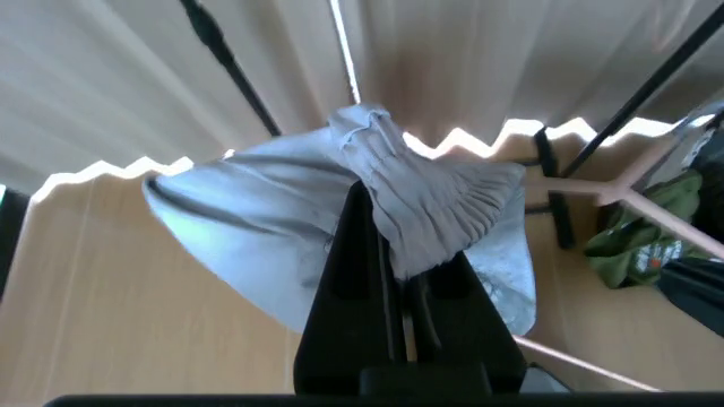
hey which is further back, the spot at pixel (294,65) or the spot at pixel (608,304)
the spot at pixel (608,304)

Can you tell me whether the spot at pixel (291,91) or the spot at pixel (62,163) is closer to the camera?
the spot at pixel (291,91)

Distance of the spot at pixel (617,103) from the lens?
1037 mm

